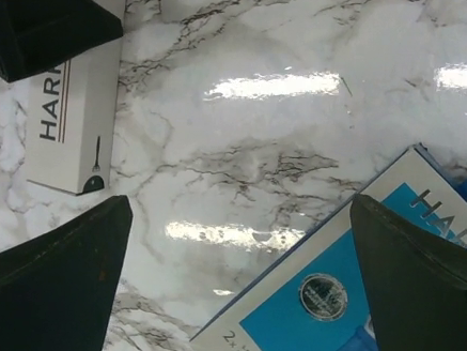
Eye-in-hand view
Which way, right or left, should the robot turn its wrist to bring the marble at 315,32 to the middle of the picture?
A. right
B. left
A
If the white box at 72,107 were knocked straight sideways toward the farther of the photo's left and right edges, which edge would it head for, left or right?
A. left
B. right
B
